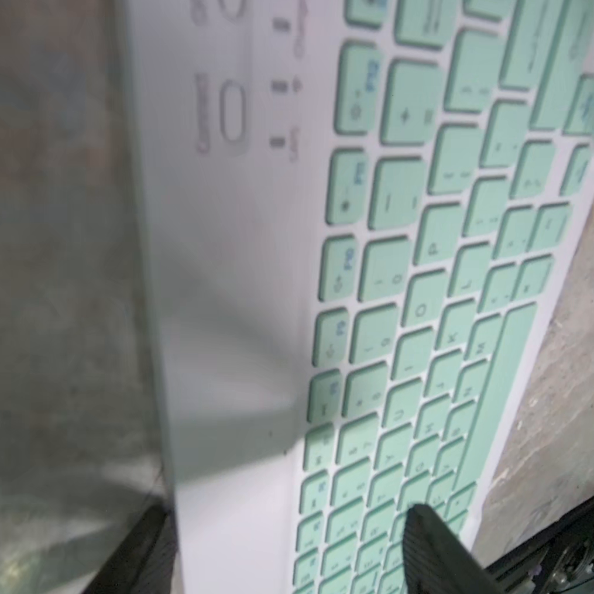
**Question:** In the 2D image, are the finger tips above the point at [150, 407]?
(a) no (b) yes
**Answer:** (a)

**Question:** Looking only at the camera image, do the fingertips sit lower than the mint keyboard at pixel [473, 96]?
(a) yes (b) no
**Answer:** (a)

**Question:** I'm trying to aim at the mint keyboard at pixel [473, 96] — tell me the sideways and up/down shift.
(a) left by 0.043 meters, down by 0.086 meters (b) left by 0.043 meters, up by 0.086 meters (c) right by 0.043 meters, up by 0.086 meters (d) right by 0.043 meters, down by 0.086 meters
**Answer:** (c)

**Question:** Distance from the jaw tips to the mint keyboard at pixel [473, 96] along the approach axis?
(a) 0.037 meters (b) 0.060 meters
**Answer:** (a)

